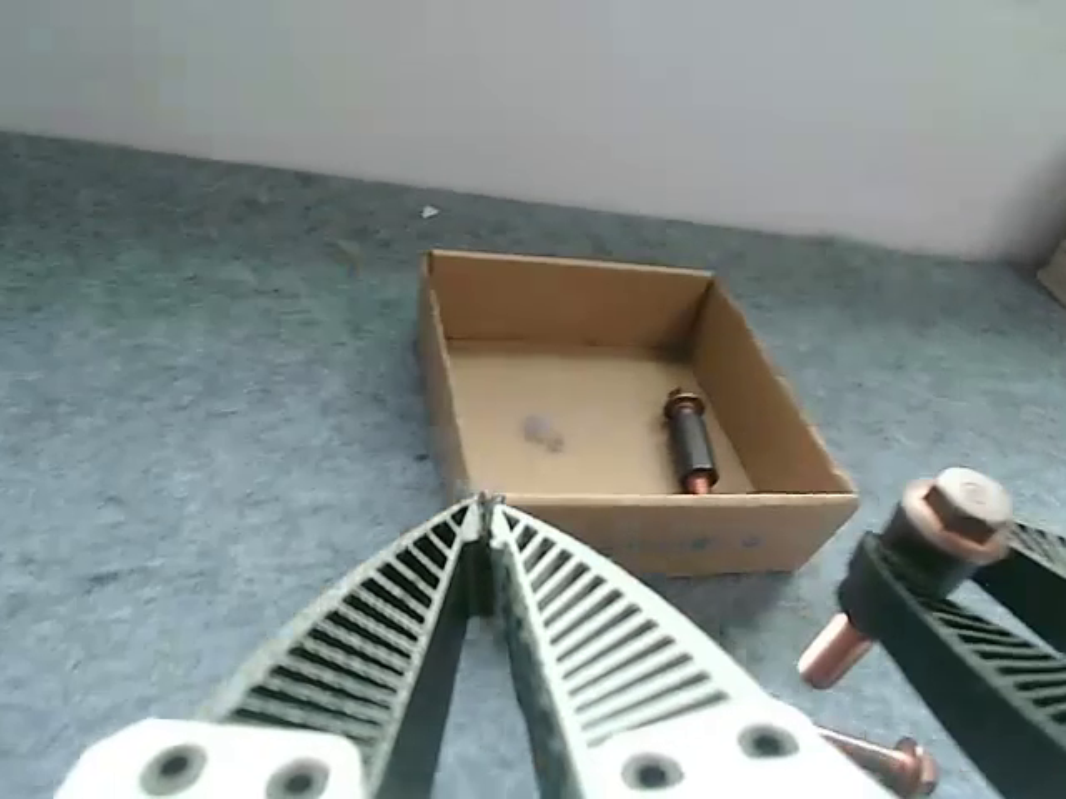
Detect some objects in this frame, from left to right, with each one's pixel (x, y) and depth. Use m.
- cardboard box: [548, 380], 0.375 m
- black copper cylinder: [690, 443], 0.343 m
- cardboard box: [1053, 275], 0.595 m

